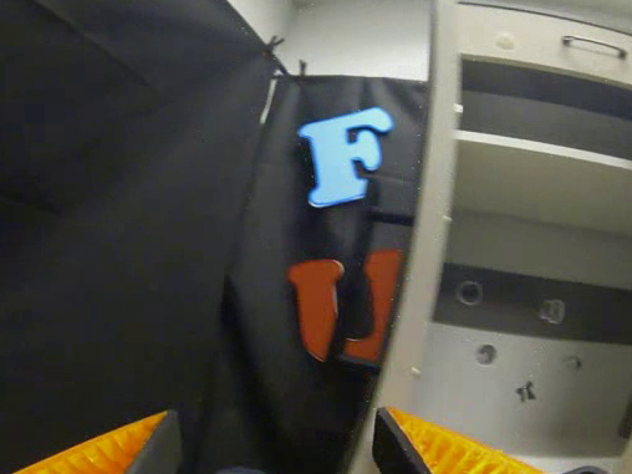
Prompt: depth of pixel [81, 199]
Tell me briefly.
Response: Around 673 millimetres.

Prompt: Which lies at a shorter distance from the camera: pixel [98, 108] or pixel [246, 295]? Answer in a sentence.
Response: Pixel [98, 108] is nearer the lens.

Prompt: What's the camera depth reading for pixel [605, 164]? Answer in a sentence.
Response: I'd say 405 millimetres.

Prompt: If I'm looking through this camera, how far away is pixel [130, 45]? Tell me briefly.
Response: 676 millimetres, roughly.

